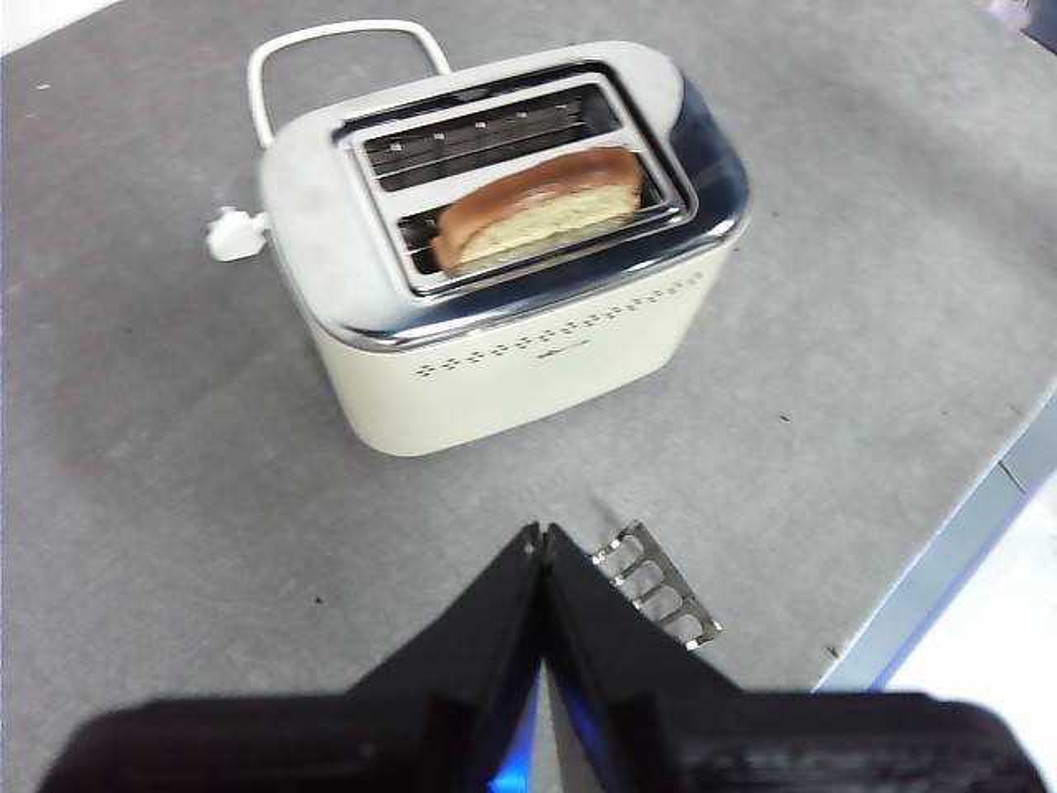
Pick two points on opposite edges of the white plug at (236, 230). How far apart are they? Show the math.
Physical size ~ 3.6 cm
Edges: (231, 259), (241, 212)
Size in pixels = sqrt((241 - 231)**2 + (259 - 212)**2) = 48 px
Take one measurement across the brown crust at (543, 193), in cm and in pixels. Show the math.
Physical size ~ 10.9 cm
Edges: (431, 243), (633, 154)
Size in pixels = sqrt((633 - 431)**2 + (243 - 154)**2) = 221 px
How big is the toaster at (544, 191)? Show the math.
Physical size ~ 25.0 cm
Edges: (279, 267), (725, 140)
Size in pixels = sqrt((725 - 279)**2 + (267 - 140)**2) = 464 px
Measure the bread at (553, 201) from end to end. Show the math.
Physical size ~ 10.7 cm
Edges: (433, 239), (639, 175)
Size in pixels = sqrt((639 - 433)**2 + (239 - 175)**2) = 216 px
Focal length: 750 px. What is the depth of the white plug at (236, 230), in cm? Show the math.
Depth = focal length * physical size / size in pixels = 750 * 3.6 / 48 = 56.2 cm
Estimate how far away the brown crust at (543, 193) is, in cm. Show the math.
Depth = focal length * physical size / size in pixels = 750 * 10.9 / 221 = 37.0 cm
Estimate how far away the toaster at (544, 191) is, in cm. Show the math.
Depth = focal length * physical size / size in pixels = 750 * 25.0 / 464 = 40.4 cm
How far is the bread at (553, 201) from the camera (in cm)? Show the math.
Depth = focal length * physical size / size in pixels = 750 * 10.7 / 216 = 37.2 cm
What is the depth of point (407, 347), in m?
0.354
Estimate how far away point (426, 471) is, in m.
0.515
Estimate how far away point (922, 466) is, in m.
0.553
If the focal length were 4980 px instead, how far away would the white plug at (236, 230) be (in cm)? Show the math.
Depth = focal length * physical size / size in pixels = 4980 * 3.6 / 48 = 373.5 cm
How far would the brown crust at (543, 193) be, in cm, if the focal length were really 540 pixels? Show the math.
Depth = focal length * physical size / size in pixels = 540 * 10.9 / 221 = 26.6 cm
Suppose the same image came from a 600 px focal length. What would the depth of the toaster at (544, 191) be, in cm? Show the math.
Depth = focal length * physical size / size in pixels = 600 * 25.0 / 464 = 32.3 cm
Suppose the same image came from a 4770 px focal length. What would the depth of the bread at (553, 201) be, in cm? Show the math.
Depth = focal length * physical size / size in pixels = 4770 * 10.7 / 216 = 236.3 cm
